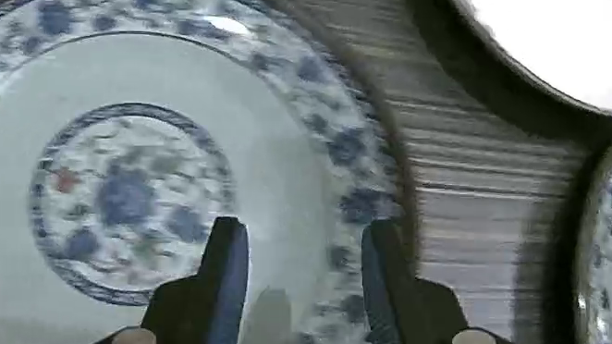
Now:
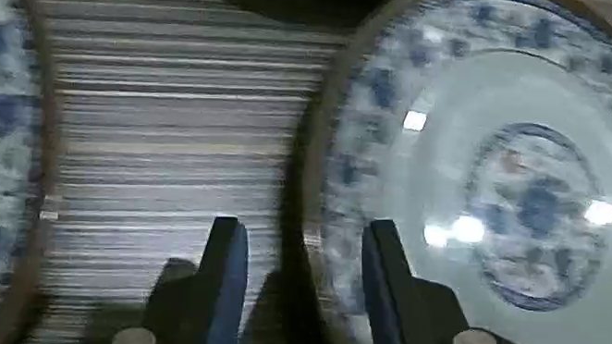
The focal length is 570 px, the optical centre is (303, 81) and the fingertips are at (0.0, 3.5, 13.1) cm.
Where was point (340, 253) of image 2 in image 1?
[592, 318]
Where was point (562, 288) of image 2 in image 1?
out of view
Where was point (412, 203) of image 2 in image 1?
out of view
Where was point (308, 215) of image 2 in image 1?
[579, 290]
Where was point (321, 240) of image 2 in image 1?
[585, 309]
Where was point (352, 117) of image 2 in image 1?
[602, 217]
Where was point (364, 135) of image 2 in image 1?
[606, 230]
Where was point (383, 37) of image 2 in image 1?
out of view
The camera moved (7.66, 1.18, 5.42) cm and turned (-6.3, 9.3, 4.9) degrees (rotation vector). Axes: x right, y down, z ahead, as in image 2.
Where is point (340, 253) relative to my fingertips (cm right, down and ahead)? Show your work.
In image 1: (592, 318)
Lens distortion: too large to triangulate
Depth by eye ≈ 15.8 cm
Right of the camera ≈ 1.1 cm
Down from the camera ≈ 4.9 cm
Offset = (right, down, depth) − fingertips = (1.1, 4.9, 15.8) − (0.0, 3.5, 13.1) = (1.1, 1.4, 2.7) cm
If I closed now, would that point be between the fingertips? no
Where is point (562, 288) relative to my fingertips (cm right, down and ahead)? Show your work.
In image 1: out of view, so can't triangulate
Depth by eye ≈ 19.1 cm
Right of the camera ≈ 9.9 cm
Down from the camera ≈ 7.9 cm
Offset = (right, down, depth) − fingertips = (9.9, 7.9, 19.1) − (0.0, 3.5, 13.1) = (9.9, 4.4, 6.0) cm
If I closed now, would that point be between the fingertips? no
